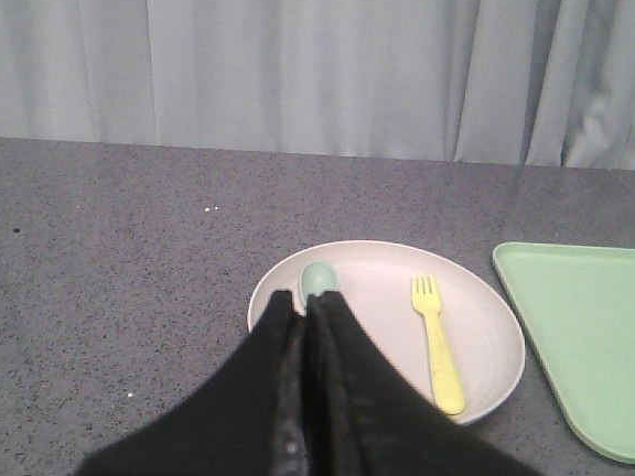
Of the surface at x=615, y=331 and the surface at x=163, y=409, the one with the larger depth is the surface at x=615, y=331.
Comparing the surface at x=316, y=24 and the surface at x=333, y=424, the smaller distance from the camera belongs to the surface at x=333, y=424.
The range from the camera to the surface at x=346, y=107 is 30 inches.
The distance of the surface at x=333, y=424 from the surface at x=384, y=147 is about 29 inches.
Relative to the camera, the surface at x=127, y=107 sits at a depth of 30 inches.
